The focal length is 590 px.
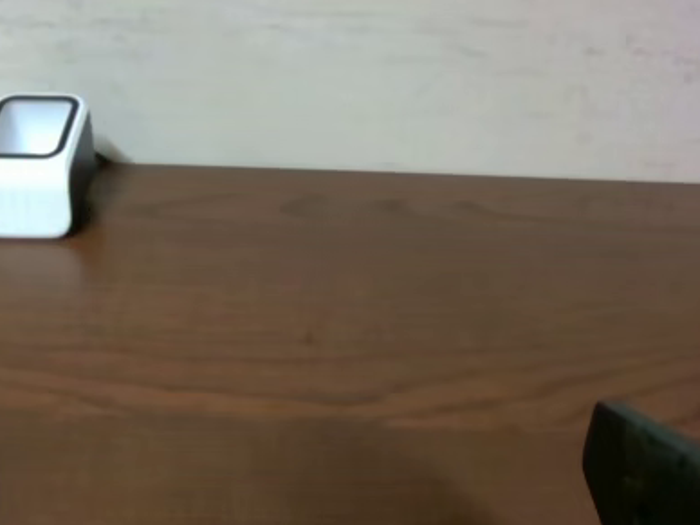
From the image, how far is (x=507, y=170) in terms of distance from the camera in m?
0.632

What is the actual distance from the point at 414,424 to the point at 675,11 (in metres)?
0.468

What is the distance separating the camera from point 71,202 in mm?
438

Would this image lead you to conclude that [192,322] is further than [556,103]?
No

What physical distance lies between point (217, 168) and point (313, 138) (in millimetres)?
105

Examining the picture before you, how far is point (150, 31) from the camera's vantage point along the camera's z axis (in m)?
0.521

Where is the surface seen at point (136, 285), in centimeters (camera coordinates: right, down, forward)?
(-15.7, 1.7, 41.3)

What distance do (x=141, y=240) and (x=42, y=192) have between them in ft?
0.281

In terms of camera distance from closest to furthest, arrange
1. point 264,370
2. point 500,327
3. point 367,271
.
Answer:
point 264,370 → point 500,327 → point 367,271

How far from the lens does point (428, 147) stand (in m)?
0.609

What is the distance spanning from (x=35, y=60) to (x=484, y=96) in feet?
1.429

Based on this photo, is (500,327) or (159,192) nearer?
(500,327)

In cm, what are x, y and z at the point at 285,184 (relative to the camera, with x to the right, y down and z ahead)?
(-6.5, -7.7, 58.0)

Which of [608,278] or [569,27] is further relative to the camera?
[569,27]

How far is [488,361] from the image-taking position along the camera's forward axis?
38.3cm

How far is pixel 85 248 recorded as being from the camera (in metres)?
0.449

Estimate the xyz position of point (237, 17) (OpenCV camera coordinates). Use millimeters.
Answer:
(-104, -225, 523)

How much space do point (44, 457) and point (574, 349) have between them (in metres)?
0.327

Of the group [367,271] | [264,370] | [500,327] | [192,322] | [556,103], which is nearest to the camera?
[264,370]

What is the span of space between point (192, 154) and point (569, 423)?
16.75 inches

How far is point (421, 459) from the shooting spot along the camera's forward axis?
0.310 metres

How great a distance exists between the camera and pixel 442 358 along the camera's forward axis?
382 mm

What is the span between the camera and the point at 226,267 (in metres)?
0.445
